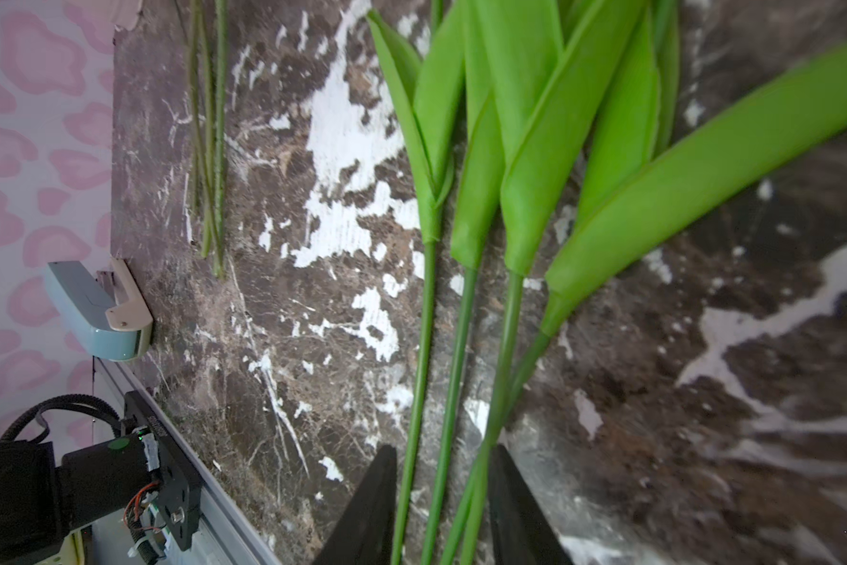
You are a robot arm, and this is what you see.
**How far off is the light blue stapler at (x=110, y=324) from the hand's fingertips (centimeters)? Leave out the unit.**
40.4

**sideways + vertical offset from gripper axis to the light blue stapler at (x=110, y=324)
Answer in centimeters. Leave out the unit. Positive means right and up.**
(-33.6, -9.5)

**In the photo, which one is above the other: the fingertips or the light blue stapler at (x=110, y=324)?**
the light blue stapler at (x=110, y=324)

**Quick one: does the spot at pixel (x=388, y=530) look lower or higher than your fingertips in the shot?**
lower

